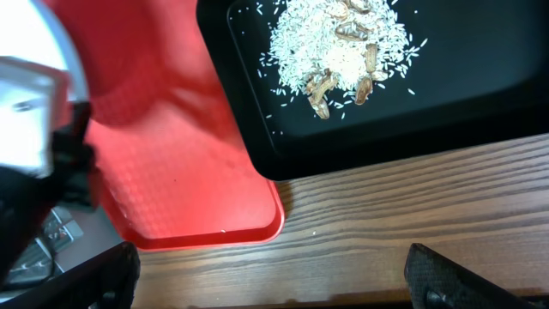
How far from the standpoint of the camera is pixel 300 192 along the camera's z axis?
0.32 m

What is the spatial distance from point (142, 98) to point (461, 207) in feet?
1.23

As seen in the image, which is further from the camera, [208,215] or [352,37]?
[208,215]

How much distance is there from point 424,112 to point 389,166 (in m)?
0.06

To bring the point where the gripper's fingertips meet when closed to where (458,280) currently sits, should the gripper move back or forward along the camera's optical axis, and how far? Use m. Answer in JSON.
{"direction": "back", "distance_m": 0.026}

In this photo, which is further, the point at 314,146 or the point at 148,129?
the point at 148,129

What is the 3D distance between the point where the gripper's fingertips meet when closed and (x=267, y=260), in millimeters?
309

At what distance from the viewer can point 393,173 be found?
281 mm

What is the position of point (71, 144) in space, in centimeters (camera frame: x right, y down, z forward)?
(-15.8, -0.7, 21.8)

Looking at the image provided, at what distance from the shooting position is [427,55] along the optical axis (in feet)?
0.76

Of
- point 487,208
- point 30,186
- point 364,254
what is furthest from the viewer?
point 364,254

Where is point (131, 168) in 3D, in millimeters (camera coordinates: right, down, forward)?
(-201, 21, 398)

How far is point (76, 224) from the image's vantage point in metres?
0.41

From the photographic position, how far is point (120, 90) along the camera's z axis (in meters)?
0.35

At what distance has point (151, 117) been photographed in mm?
352

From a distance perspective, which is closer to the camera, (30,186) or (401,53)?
(30,186)

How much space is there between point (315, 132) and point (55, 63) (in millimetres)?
272

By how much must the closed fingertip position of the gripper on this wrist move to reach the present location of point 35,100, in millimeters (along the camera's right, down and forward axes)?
(-146, -68, 76)

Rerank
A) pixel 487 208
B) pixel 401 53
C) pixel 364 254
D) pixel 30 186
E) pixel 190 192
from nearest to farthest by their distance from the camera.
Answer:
pixel 30 186 → pixel 401 53 → pixel 487 208 → pixel 364 254 → pixel 190 192

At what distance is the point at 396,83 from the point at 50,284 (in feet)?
0.86

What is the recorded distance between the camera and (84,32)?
33.5 cm

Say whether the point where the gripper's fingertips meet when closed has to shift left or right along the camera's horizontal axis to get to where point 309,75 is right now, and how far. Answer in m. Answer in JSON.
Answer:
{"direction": "right", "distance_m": 0.036}

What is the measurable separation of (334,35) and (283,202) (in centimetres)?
19.3

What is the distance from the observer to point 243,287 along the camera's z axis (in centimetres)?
42.0

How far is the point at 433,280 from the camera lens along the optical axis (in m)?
0.08

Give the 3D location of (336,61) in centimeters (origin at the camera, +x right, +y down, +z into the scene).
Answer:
(5.9, -8.3, 25.1)

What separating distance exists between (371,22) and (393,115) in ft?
0.28
